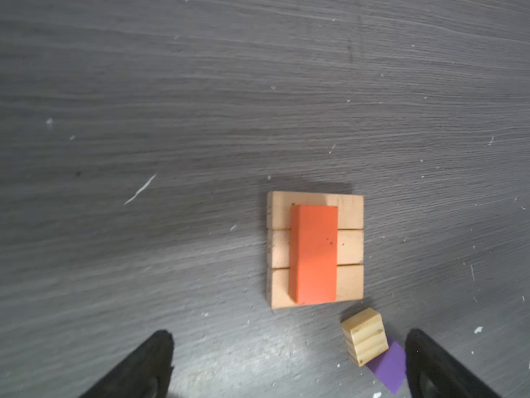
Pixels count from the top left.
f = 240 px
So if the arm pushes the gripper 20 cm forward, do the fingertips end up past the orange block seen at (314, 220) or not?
Yep
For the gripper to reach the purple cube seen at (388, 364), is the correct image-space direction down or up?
Down
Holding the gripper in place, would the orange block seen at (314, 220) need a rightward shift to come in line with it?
Nope
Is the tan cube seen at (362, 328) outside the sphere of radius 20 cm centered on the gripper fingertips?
Nope
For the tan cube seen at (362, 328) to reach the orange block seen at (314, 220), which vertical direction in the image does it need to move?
Up
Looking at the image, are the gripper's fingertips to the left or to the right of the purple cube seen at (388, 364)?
Left
